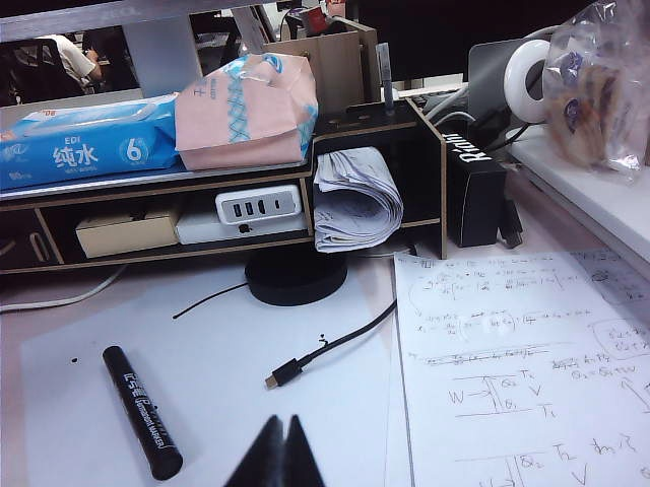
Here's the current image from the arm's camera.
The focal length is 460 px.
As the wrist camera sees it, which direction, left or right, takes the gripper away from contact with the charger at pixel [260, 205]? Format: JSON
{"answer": "right"}
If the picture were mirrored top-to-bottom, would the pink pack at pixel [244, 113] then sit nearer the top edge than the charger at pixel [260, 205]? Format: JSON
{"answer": "no"}
